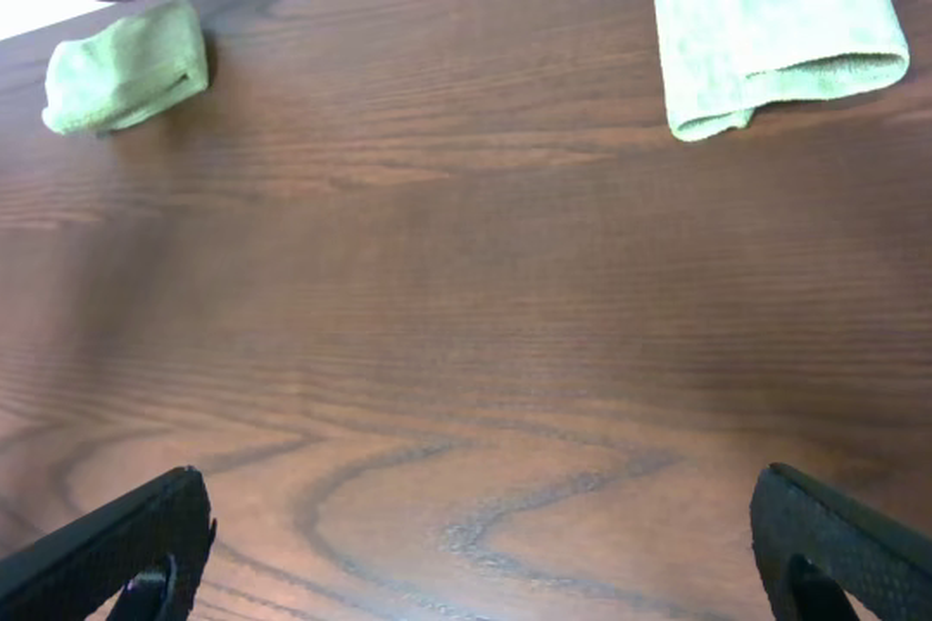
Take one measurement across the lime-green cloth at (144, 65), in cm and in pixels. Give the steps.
True span ≈ 15.7 cm
Edges: (49, 100), (203, 44)
Span in pixels = sqrt((203 - 49)^2 + (100 - 44)^2) = 164 px
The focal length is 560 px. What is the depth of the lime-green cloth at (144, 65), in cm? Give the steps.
Distance from the camera = focal length * true span / span in pixels = 560 * 15.7 / 164 = 53.6 cm
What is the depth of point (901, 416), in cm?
23.4
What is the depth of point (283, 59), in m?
0.514
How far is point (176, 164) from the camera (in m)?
0.504
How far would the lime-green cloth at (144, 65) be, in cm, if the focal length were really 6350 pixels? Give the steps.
Distance from the camera = focal length * true span / span in pixels = 6350 * 15.7 / 164 = 607.9 cm
